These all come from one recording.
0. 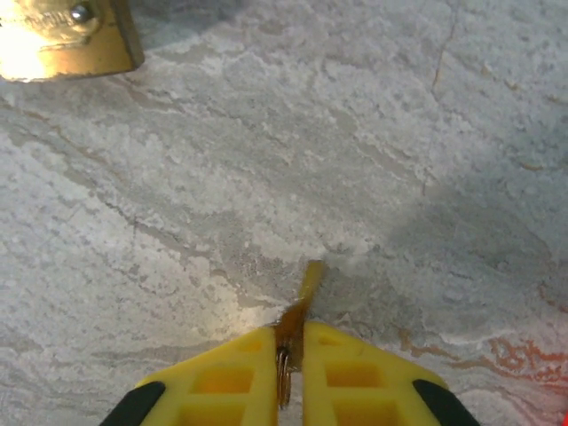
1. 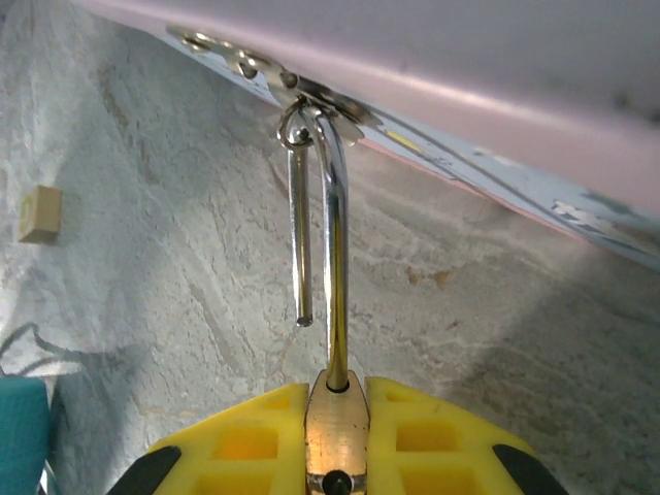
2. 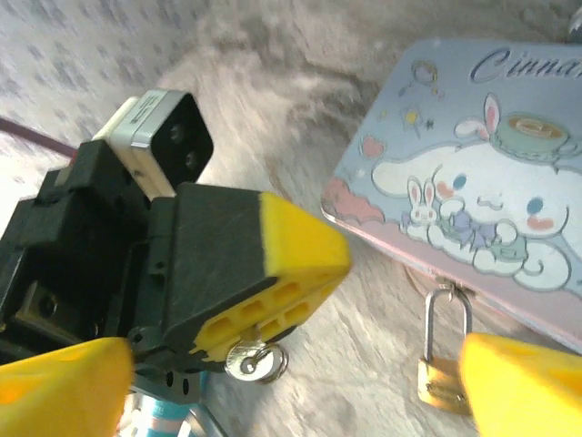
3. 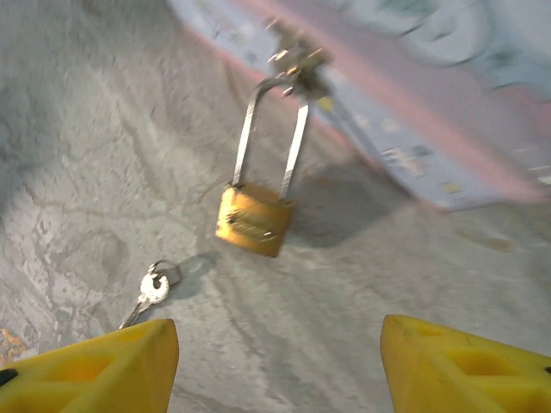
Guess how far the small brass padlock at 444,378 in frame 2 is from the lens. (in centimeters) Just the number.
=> 19.9
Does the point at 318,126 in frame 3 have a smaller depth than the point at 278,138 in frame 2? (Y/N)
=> Y
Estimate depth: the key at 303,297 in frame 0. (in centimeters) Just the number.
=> 9.4
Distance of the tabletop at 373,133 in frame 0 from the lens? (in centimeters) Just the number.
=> 8.5
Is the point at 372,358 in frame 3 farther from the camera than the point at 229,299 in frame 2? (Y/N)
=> Y
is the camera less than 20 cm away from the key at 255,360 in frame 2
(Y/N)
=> Y
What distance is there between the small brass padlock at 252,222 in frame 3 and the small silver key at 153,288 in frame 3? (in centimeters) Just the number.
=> 6.1
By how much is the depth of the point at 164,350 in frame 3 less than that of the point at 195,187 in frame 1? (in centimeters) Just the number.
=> 8.5
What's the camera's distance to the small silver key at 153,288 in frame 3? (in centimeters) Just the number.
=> 15.9
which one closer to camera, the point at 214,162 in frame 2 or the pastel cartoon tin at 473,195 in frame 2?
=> pastel cartoon tin at 473,195 in frame 2
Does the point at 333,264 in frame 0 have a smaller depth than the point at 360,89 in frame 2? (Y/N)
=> Y
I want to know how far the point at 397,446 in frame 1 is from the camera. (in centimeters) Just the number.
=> 7.2
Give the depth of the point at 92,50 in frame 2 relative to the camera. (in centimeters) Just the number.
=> 52.3
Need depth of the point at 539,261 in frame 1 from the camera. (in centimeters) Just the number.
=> 8.6
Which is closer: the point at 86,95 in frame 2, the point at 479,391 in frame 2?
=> point at 479,391 in frame 2
